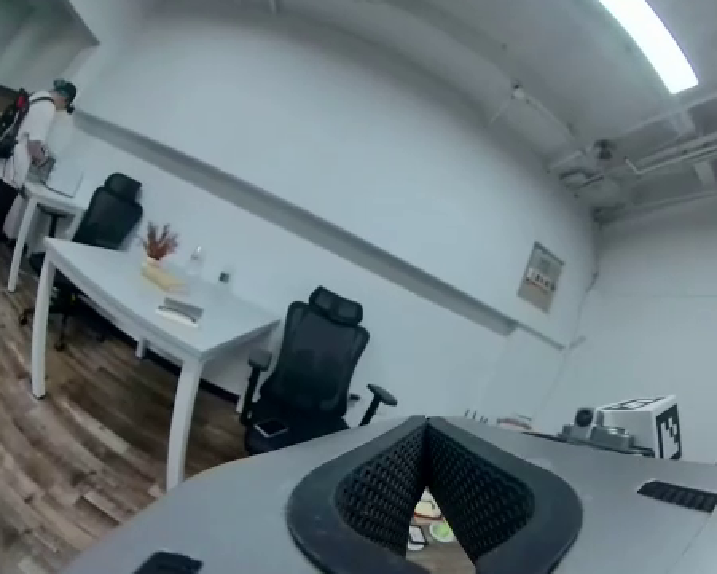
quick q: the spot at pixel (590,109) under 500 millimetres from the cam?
no

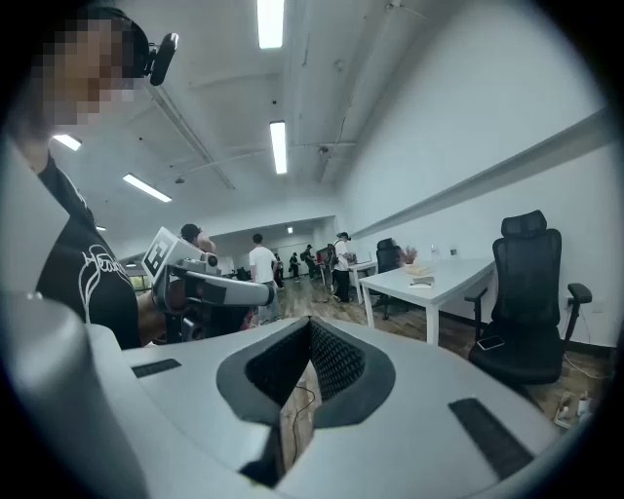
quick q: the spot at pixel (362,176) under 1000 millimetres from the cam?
no

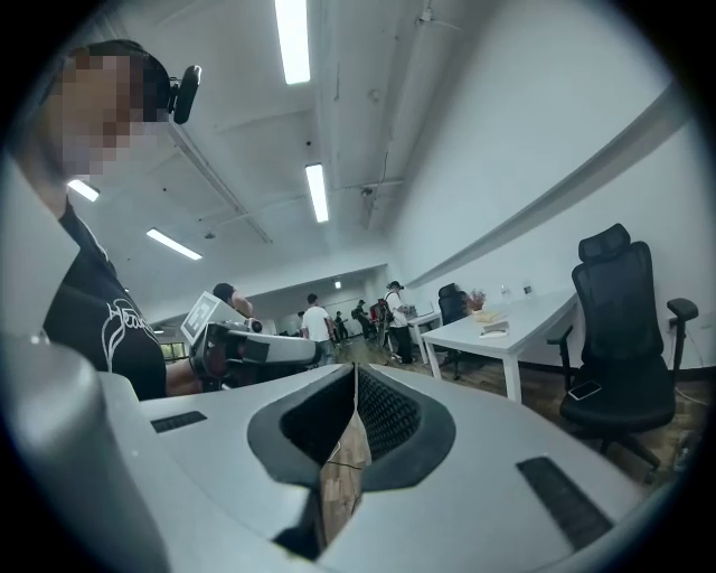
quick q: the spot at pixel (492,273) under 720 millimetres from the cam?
no

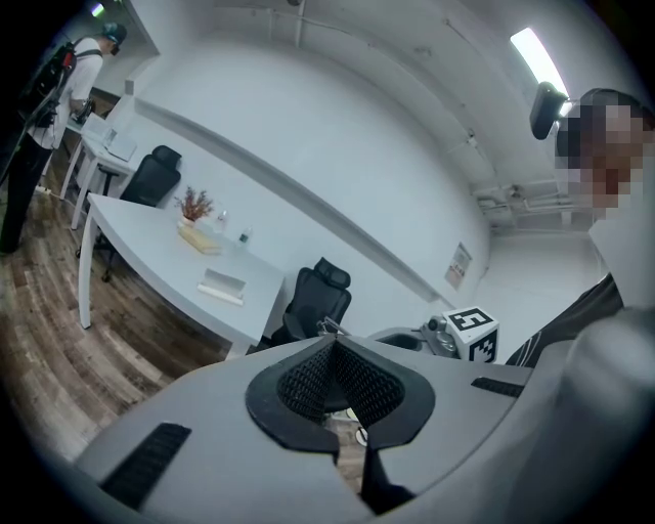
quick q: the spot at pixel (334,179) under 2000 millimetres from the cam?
yes

